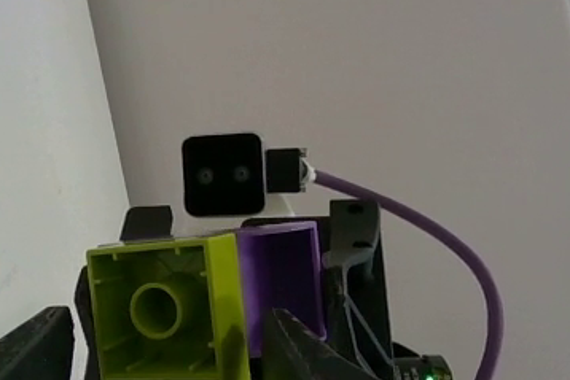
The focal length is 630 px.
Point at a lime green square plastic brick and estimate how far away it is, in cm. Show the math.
Location: (169, 314)
Endpoints: (98, 342), (244, 328)
Span in the image = √((244 − 98)² + (342 − 328)²) = 147 px
True span ≈ 3.6 cm
Depth = focal length × true span / span in the image = 630 × 3.6 / 147 = 15.4 cm
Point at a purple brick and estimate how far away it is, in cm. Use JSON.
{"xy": [279, 255], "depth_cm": 17.0}
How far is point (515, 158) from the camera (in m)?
0.70
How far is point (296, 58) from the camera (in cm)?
76.3
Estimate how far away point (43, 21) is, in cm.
65.4
